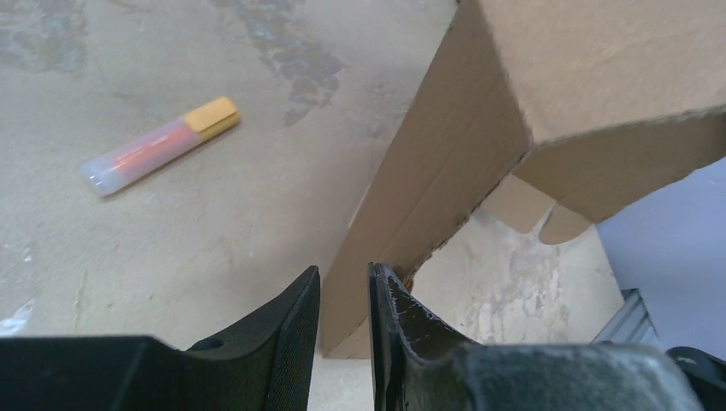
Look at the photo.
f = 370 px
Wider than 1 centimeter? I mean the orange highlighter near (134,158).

yes

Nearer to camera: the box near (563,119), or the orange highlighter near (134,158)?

the box

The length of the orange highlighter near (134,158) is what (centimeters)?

approximately 11.3 centimeters

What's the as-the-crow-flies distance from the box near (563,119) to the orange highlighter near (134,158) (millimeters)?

approximately 256 millimeters

